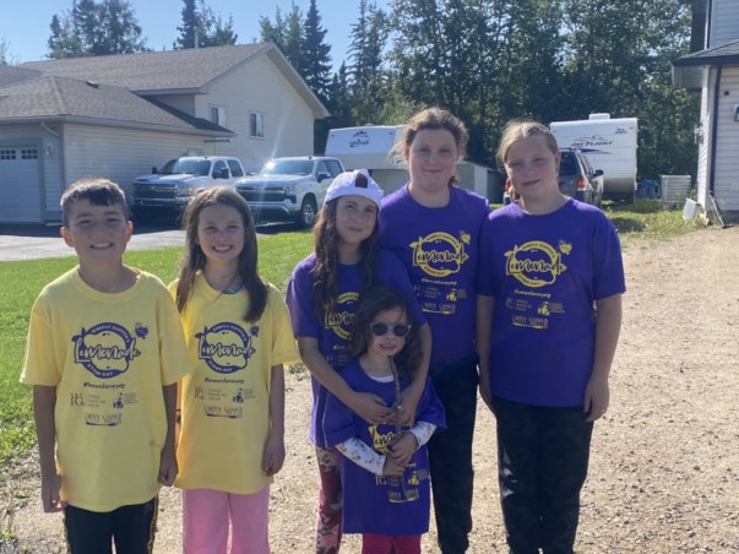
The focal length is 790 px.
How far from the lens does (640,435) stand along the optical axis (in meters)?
5.24

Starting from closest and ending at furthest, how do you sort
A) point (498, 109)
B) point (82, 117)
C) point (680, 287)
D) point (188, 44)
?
point (680, 287) < point (82, 117) < point (498, 109) < point (188, 44)

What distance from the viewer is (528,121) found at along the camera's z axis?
3.30 metres

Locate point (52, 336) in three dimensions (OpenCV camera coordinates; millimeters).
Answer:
(-1085, 203, 2640)

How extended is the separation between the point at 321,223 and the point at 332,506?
1.12 metres

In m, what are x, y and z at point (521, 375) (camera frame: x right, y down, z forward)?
(0.60, 0.39, 3.13)

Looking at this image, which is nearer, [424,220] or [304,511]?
[424,220]

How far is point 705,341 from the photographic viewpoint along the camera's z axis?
7708 mm

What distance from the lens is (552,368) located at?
3.08 m

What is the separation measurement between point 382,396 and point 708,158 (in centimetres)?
1647

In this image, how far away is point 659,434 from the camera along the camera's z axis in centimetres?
526

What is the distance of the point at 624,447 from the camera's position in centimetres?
503

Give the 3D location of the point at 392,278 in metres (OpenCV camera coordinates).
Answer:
(0.09, 0.01, 3.02)

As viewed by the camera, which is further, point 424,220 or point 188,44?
point 188,44

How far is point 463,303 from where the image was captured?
3193 mm

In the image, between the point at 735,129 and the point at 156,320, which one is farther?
the point at 735,129

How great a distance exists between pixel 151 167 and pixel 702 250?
17.8 metres

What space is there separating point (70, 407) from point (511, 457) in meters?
1.72

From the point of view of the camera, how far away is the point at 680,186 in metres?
29.0

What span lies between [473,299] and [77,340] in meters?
1.54

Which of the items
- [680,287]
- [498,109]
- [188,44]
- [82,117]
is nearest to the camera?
[680,287]

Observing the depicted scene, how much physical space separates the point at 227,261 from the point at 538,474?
151 centimetres

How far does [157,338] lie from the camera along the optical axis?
2724mm
